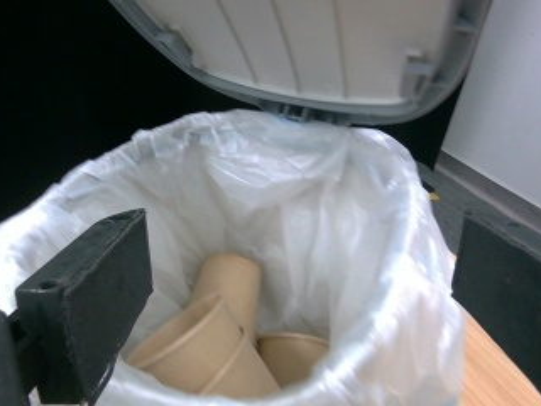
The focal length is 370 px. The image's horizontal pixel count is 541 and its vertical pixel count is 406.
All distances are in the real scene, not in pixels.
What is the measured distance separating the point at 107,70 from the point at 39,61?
17.5 cm

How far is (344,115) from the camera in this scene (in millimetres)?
254

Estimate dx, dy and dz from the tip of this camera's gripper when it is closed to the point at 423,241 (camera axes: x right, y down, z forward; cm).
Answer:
(6.6, 1.2, 6.6)

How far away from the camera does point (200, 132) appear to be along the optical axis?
0.919 ft

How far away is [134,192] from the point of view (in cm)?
24.6

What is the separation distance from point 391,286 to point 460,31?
10.7 cm

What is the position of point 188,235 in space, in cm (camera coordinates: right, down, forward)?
(-6.8, 2.8, 30.7)

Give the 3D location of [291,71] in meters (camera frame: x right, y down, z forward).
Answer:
(0.013, -0.083, 0.233)

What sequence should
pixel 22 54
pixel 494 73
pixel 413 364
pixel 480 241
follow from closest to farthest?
pixel 480 241, pixel 413 364, pixel 22 54, pixel 494 73

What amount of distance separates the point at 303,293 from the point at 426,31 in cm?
21.3

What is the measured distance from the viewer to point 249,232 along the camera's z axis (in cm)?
30.8

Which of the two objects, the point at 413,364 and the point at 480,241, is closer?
the point at 480,241

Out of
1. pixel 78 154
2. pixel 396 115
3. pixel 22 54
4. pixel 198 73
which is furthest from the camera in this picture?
pixel 78 154

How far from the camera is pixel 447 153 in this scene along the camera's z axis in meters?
1.681

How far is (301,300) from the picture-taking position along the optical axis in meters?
0.307

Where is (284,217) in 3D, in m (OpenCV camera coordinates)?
(0.011, 0.011, 0.285)

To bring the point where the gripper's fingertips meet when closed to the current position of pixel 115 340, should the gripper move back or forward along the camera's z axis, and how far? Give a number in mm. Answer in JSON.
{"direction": "back", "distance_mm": 35}

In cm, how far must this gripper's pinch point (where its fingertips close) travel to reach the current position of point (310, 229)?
17.1

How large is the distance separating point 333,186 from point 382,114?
5.9 centimetres

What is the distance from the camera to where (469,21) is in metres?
0.143

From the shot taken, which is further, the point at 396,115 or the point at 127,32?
the point at 127,32

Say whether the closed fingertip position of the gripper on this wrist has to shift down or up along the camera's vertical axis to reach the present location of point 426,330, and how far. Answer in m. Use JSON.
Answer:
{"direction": "down", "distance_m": 0.047}

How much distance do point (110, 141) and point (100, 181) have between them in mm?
1135

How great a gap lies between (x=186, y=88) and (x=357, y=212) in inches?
43.77

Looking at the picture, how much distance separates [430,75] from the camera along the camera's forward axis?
17.5 centimetres

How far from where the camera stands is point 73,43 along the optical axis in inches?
40.22
